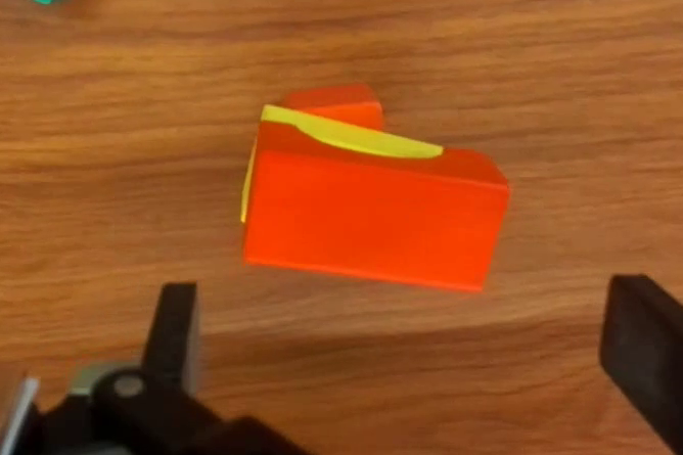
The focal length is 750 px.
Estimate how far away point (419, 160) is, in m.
0.180
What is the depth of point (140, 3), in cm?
24.4
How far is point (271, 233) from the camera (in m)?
0.174
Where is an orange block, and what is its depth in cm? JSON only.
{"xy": [371, 216], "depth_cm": 17.2}
